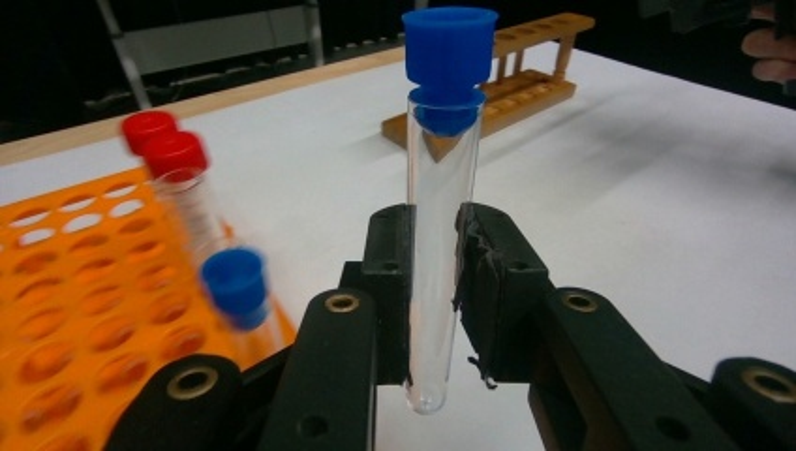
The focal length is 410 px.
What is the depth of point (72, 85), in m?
1.347
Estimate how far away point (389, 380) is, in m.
0.086
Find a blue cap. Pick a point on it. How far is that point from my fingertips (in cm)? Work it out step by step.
Where the fingertips would meet: pixel (432, 253), depth ~ 11.4 cm
Blue cap: pixel (233, 277), depth ~ 10.5 cm
Ahead = object depth - fingertip depth = 10.5 - 11.4 = -0.9 cm
Right of the fingertips ~ -5.2 cm
Down from the fingertips ~ 0.6 cm
Straight-line distance = sqrt(ahead**2 + right**2 + down**2) = sqrt((-0.9)**2 + (-5.2)**2 + 0.6**2) = 5.3 cm
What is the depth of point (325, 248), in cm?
28.0
